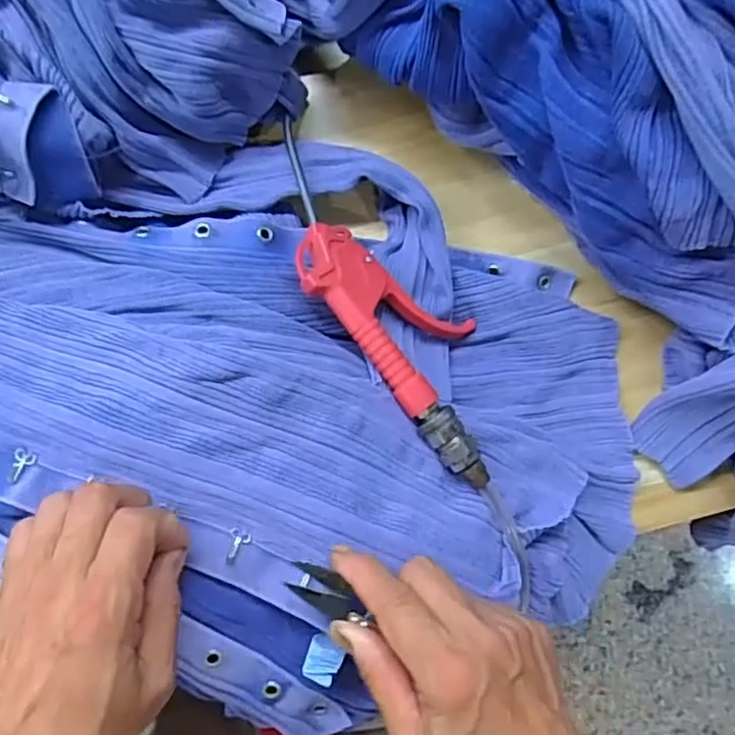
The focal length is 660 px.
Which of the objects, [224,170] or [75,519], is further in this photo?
[224,170]

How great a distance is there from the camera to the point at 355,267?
39.0 cm

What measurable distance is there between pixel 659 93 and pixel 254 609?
34.3cm

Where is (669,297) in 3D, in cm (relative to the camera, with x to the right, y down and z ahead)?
(18.4, -4.3, 40.2)

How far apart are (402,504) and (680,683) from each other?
1030 millimetres

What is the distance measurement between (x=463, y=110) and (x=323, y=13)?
0.101m

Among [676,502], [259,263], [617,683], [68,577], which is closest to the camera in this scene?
[68,577]

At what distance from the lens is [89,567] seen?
277 mm

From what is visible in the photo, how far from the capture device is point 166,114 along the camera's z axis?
0.391 m

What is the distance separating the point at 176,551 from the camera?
316 millimetres

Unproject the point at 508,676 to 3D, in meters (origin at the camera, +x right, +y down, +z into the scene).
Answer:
(0.059, 0.130, 0.278)

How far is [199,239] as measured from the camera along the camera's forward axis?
400mm

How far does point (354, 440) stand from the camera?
0.368 meters

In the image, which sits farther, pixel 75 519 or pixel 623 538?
pixel 623 538

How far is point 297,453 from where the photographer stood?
35.9 cm

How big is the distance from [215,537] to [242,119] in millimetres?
254

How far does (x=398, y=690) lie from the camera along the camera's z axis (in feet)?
0.974

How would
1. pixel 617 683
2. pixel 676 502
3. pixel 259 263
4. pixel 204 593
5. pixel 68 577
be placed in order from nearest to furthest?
pixel 68 577
pixel 204 593
pixel 259 263
pixel 676 502
pixel 617 683

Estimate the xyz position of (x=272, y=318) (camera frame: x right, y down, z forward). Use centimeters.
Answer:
(-5.4, -2.8, 37.5)

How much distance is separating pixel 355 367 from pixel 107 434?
139mm

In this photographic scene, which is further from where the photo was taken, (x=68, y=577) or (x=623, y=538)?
(x=623, y=538)

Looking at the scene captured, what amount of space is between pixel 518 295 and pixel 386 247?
0.300 ft

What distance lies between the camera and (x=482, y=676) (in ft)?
0.892
